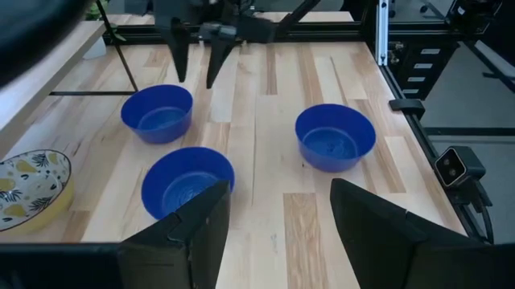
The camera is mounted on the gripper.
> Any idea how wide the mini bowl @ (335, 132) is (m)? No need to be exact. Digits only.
0.12
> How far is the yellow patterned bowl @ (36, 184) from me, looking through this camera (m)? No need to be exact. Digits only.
0.38
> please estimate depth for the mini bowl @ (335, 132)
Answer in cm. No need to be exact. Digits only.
45
